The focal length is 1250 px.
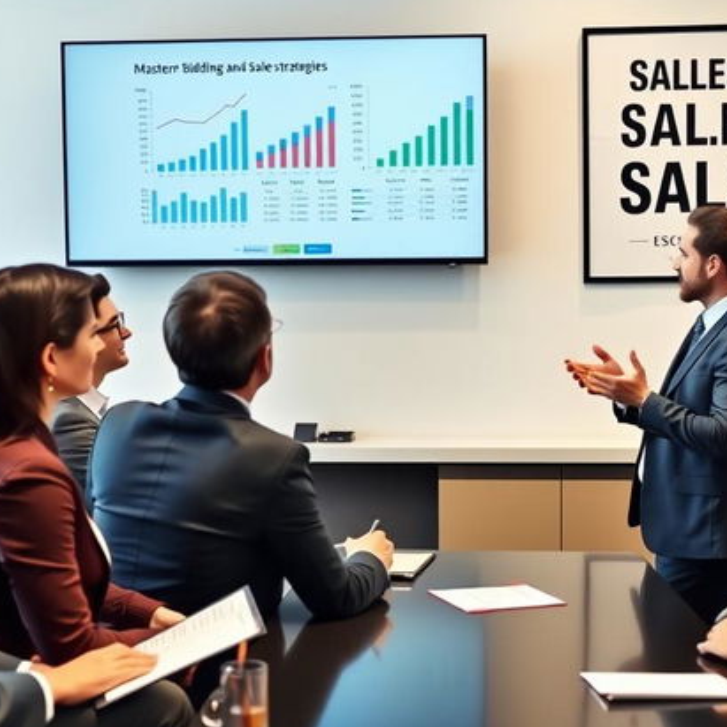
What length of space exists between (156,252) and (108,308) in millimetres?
1437

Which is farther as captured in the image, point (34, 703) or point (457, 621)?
point (457, 621)

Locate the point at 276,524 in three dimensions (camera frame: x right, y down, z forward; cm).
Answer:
(-15, 28, 221)

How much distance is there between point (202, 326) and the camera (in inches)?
88.4

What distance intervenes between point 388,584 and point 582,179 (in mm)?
2511

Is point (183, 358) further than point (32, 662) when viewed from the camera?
Yes

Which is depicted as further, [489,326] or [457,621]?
[489,326]

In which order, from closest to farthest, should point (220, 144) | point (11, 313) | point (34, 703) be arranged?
point (34, 703), point (11, 313), point (220, 144)

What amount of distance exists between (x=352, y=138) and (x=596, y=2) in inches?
40.6

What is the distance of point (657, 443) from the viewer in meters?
3.44

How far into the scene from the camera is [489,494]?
14.2 feet

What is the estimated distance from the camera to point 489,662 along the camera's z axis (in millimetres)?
2018

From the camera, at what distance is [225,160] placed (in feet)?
15.2

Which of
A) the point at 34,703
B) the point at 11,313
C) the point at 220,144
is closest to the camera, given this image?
the point at 34,703

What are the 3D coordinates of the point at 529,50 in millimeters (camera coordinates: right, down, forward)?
(618, -1164, 4613)

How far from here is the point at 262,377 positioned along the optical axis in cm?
236

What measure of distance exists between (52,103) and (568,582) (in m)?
3.06

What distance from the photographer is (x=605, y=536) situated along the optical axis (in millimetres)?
4288

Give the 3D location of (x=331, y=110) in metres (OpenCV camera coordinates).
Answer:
(-0.12, -0.93, 4.59)

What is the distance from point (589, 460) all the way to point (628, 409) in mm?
929

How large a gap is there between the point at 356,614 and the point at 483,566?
21.7 inches

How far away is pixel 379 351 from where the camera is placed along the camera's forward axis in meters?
4.73

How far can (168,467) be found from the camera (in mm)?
2247
